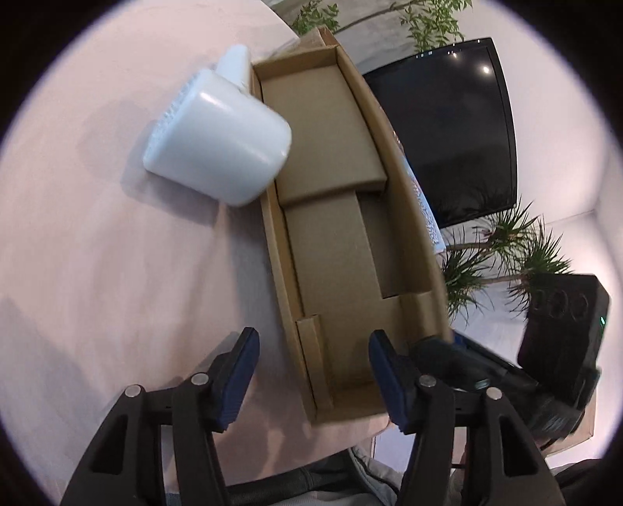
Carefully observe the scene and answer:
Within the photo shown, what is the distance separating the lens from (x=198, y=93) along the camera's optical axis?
0.064 m

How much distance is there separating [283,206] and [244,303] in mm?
65

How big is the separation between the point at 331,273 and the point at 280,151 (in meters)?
0.074

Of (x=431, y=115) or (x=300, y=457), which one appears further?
(x=431, y=115)

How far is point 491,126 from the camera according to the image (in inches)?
29.44

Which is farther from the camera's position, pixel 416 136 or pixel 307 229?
pixel 416 136

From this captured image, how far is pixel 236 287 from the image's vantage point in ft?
0.449

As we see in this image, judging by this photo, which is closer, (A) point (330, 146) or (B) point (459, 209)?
(A) point (330, 146)

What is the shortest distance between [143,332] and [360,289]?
11.6 centimetres

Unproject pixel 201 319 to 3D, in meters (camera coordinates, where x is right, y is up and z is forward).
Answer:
(-0.057, -0.027, 0.112)

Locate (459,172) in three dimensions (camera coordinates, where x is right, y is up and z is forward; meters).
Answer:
(0.762, 0.492, 1.008)

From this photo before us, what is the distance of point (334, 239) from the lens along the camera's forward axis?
14.2 cm

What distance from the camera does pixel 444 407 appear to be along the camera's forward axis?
55 mm

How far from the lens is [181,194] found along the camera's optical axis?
114mm

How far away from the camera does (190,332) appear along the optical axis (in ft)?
0.342

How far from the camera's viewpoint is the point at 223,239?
135 mm

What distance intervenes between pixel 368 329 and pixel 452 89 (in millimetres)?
1112

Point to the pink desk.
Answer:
(97, 241)
